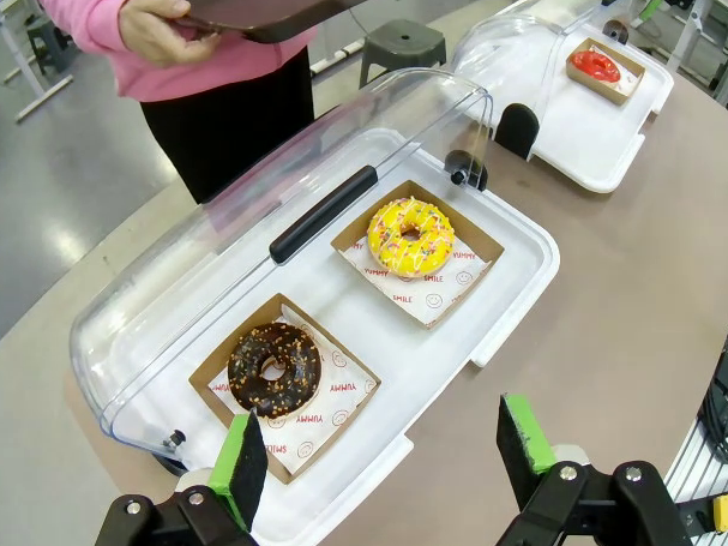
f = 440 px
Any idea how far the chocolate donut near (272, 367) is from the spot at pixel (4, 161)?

2732 millimetres

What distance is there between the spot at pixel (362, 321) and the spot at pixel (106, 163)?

1992 millimetres

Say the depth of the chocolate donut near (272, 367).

410 millimetres

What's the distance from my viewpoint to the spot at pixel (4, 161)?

1943 millimetres

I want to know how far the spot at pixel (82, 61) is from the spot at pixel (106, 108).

838 millimetres

